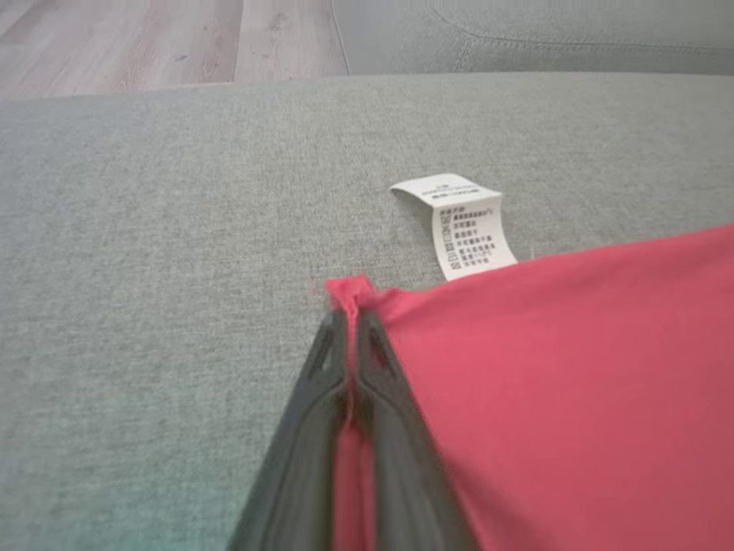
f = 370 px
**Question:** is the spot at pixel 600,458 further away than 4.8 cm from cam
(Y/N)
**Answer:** Y.

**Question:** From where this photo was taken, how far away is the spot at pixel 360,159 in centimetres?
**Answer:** 15.8 cm.

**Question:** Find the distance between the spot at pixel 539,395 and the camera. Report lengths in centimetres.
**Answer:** 9.9 cm.

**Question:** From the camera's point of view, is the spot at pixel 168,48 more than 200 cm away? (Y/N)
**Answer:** N.

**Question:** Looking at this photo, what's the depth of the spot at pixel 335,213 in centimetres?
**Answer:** 13.7 cm.

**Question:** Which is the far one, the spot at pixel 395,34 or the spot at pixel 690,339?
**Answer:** The spot at pixel 395,34.

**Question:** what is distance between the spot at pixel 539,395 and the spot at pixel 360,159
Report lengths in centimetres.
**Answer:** 11.1 cm.

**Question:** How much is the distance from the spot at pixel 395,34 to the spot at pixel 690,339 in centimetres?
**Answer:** 46.1 cm.

